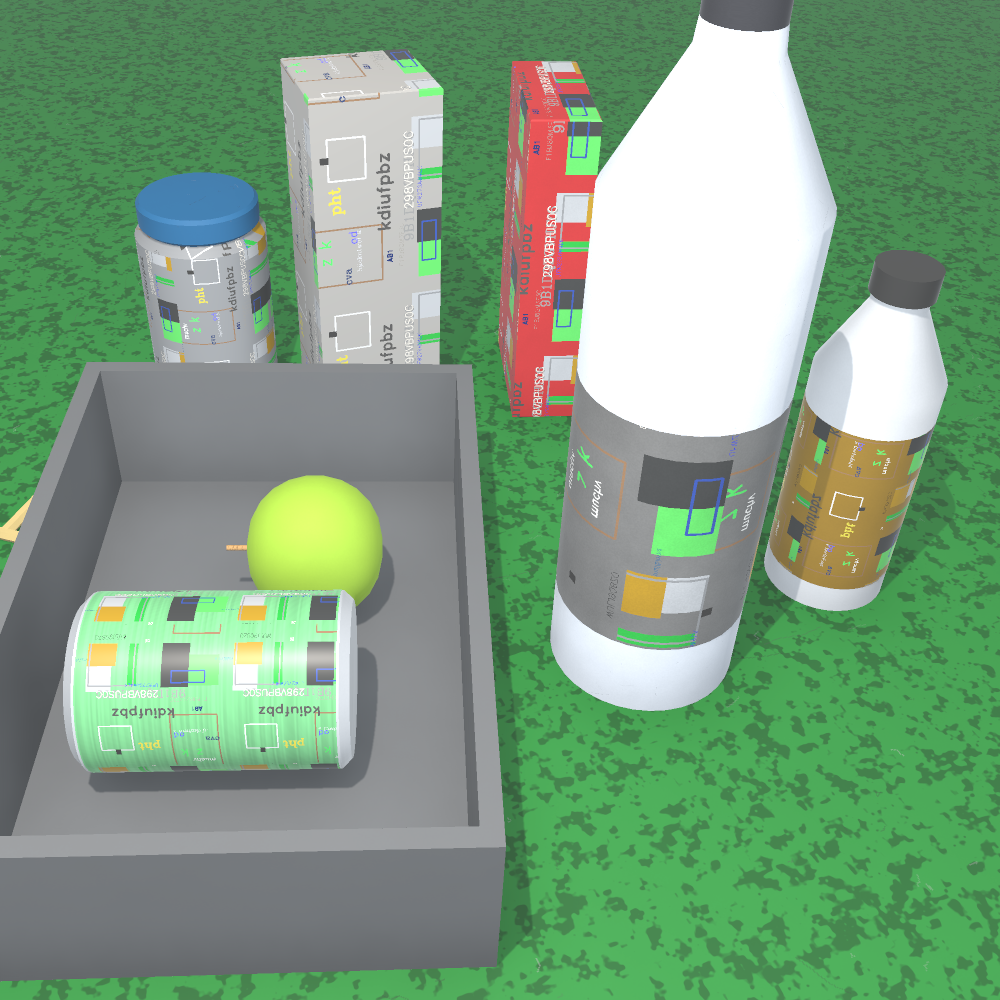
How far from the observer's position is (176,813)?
0.486 m

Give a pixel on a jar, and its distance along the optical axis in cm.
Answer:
[205, 270], 63.5 cm

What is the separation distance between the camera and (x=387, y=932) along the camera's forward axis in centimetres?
42.4

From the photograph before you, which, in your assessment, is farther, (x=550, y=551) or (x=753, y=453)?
(x=550, y=551)

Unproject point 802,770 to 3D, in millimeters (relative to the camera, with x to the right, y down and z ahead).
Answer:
(133, 119, 522)

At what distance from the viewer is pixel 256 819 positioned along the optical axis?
486mm

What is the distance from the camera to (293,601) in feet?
1.581

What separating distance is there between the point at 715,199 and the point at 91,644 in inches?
11.26

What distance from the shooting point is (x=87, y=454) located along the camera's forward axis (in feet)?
1.920

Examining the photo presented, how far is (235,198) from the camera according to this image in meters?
0.645

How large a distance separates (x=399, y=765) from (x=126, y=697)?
12.0cm

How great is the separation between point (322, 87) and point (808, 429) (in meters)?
0.294

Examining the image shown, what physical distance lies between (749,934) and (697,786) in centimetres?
7.1

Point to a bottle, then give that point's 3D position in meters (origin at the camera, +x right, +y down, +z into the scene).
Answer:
(688, 362), at (0.068, -0.050, 0.428)

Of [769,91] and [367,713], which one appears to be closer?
[769,91]

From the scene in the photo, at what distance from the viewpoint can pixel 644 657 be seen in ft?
1.717

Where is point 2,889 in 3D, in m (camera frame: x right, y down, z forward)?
(-0.166, 0.130, 0.395)

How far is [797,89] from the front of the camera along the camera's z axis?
0.403 meters

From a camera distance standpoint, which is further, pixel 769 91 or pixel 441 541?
pixel 441 541
